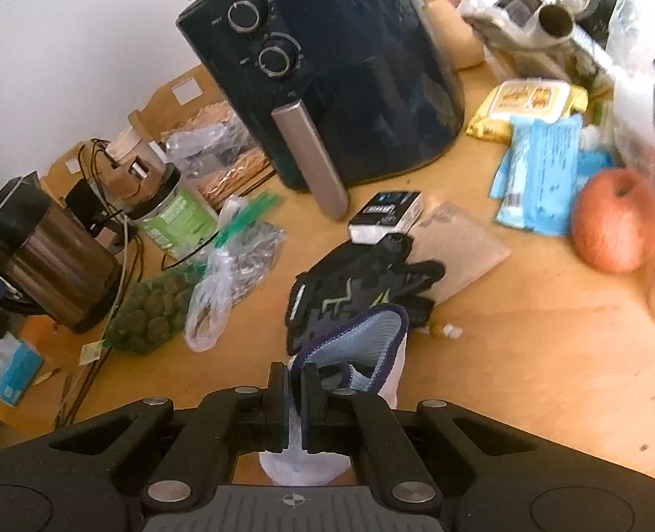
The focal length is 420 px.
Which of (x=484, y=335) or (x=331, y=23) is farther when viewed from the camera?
(x=331, y=23)

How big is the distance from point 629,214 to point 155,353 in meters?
0.49

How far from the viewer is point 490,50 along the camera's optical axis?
413 millimetres

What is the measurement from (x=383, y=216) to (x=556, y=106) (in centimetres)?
21.3

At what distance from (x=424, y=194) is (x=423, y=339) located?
0.17m

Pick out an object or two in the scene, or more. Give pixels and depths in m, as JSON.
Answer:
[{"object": "bench", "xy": [548, 376], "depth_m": 0.248}, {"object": "white sock", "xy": [354, 354], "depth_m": 0.156}]

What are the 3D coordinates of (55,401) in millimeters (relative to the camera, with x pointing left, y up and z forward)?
(402, -203, 502)

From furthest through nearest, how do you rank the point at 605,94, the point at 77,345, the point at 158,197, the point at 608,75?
the point at 77,345
the point at 158,197
the point at 605,94
the point at 608,75

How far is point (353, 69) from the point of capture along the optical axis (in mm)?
355

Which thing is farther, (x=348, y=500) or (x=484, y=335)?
(x=484, y=335)

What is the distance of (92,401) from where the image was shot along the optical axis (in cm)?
45.7

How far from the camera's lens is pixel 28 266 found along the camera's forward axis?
0.49m

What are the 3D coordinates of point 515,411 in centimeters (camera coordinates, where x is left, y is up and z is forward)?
(-12.6, -9.5, 24.5)

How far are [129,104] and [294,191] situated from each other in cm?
66.5

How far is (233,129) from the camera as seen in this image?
0.67 m

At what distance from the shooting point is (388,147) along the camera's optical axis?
16.41 inches

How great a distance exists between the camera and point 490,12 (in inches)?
12.72

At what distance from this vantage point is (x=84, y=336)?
0.57 metres
